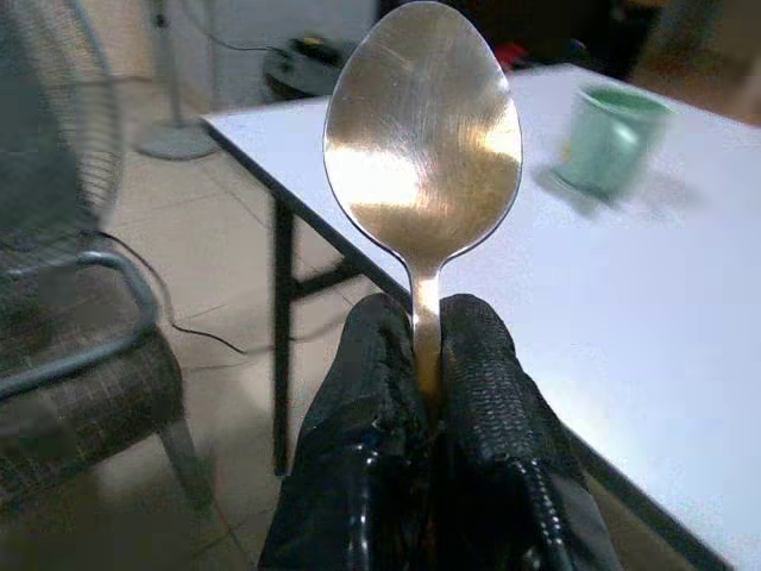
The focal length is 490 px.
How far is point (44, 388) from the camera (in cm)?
52.9
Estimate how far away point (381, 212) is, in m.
0.114
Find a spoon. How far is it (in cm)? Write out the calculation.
Position in the image: (425, 144)
Edges: (358, 228), (521, 156)
Size in the image = sqrt((521 - 358)**2 + (228 - 156)**2) = 178 px
Real size ~ 4.3 cm
Distance from the camera = focal length * real size / size in the image = 490 * 4.3 / 178 = 11.8 cm
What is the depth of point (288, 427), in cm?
79.8
